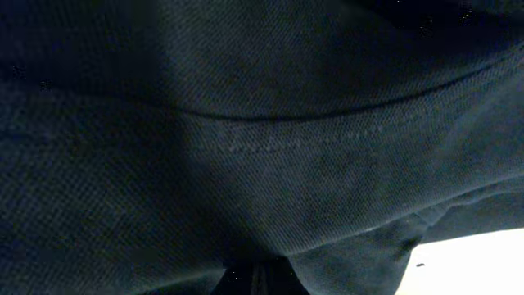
State the distance between the gripper fingertips and the black cloth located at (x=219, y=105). I need it in centimeters.

About 5.9 cm from the black cloth.

